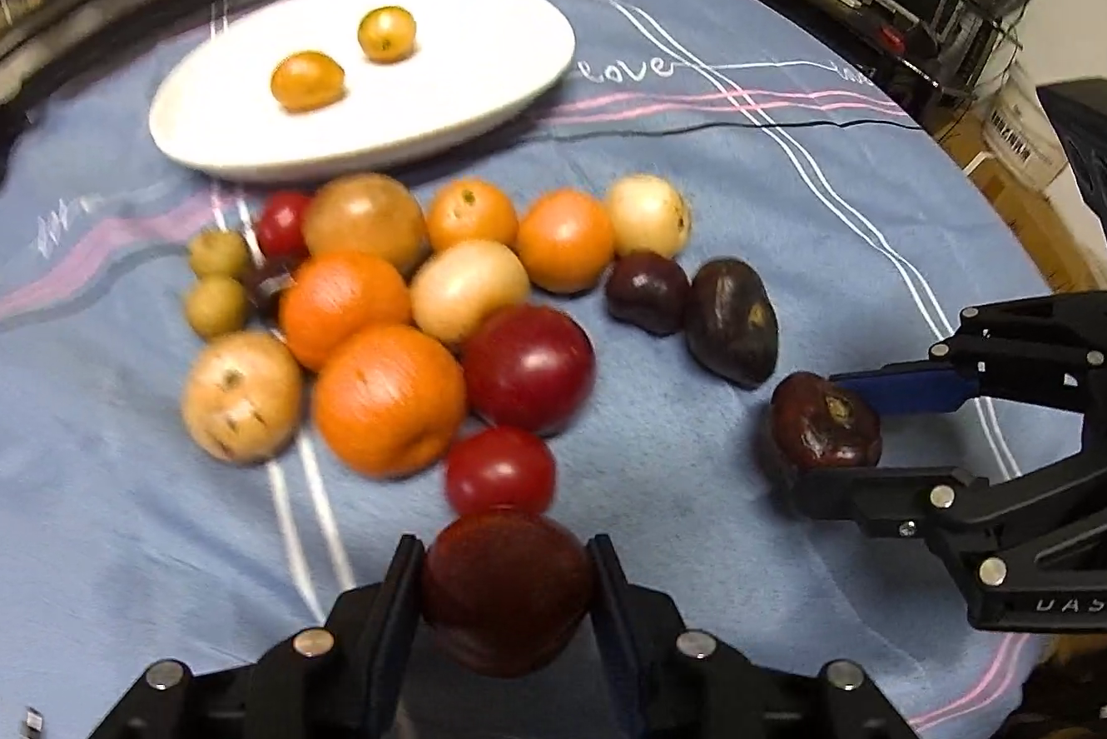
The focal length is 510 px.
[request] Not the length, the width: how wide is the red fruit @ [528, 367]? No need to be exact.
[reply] 4 cm
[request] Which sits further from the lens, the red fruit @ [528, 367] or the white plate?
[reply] The white plate
